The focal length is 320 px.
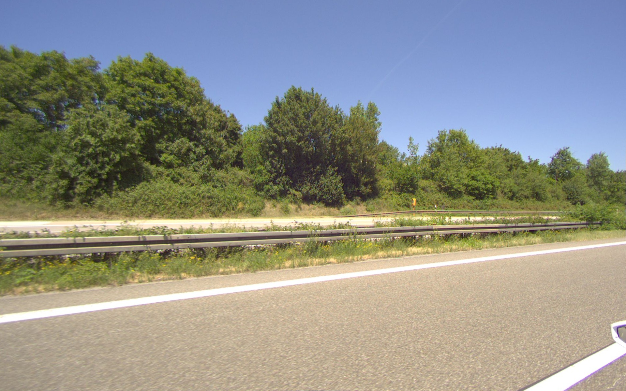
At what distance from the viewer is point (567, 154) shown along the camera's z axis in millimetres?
71156

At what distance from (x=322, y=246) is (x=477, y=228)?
744 cm

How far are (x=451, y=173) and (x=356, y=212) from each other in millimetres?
21982

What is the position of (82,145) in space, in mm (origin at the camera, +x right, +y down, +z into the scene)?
(-17822, -3895, 24617)

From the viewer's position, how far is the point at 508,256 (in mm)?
8742

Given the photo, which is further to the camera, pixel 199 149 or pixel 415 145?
pixel 415 145

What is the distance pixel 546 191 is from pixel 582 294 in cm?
6709

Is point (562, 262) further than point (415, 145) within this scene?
No

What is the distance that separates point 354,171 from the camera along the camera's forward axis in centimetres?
3916

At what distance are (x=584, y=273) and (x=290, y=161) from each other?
94.3 ft

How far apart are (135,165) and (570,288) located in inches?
1204

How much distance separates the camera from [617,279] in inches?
247

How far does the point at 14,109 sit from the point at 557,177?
8915cm

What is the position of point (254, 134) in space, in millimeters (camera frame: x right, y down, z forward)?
(-7990, -7963, 42113)

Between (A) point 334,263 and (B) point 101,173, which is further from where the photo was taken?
(B) point 101,173

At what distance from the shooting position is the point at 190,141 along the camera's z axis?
3234 centimetres

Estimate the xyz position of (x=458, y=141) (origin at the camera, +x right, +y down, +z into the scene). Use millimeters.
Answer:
(24420, -9250, 54809)

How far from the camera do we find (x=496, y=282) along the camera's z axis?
586 cm

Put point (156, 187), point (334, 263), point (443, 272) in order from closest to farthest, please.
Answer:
point (443, 272) < point (334, 263) < point (156, 187)

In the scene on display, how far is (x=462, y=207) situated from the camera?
46617mm

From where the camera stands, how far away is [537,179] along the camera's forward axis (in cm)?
5984

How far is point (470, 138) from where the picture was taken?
57.3 meters

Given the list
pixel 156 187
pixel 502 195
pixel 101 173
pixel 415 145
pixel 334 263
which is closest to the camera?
pixel 334 263
